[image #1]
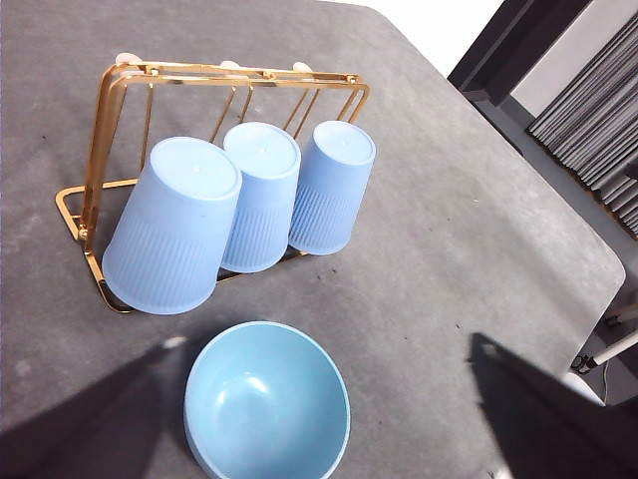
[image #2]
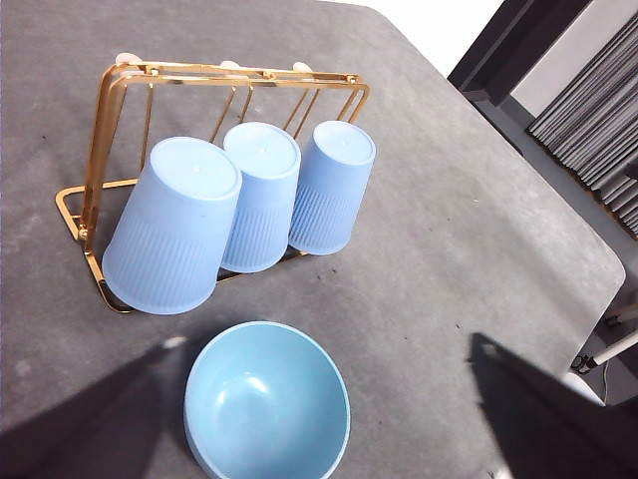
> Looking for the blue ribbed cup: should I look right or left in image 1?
left
